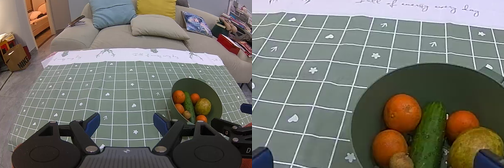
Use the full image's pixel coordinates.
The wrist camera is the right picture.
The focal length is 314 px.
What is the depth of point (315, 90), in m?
0.46
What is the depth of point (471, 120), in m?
0.36
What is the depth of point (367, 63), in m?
0.50
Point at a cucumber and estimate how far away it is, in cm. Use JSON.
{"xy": [427, 150], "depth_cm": 33.6}
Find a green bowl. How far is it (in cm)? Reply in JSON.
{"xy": [463, 79], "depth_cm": 37.7}
